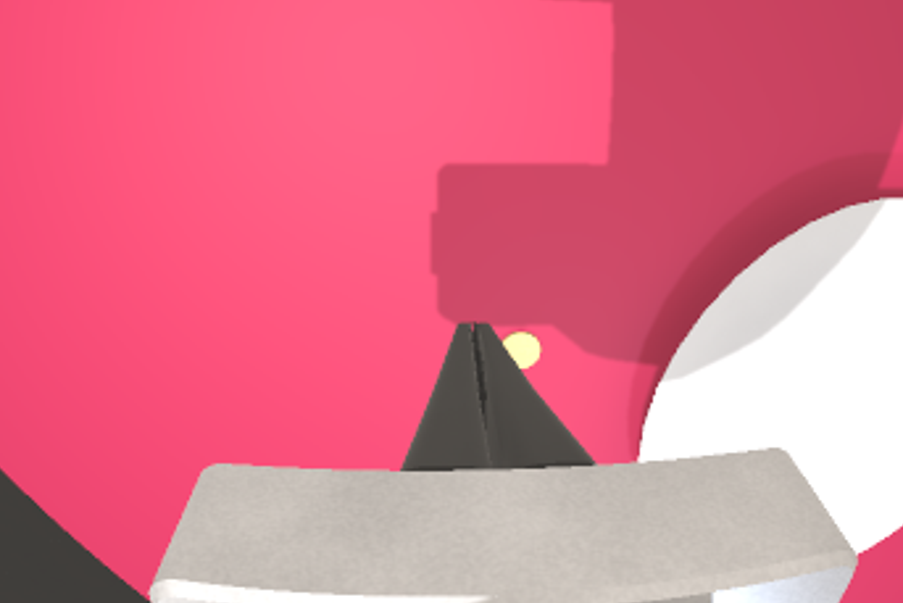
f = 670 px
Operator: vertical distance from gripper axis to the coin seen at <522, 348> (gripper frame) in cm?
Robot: down: 6.4
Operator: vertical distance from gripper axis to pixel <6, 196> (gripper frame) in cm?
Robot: up: 0.5
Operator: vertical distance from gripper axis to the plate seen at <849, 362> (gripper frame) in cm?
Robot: down: 7.6
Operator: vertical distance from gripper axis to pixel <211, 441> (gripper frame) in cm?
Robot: down: 12.7
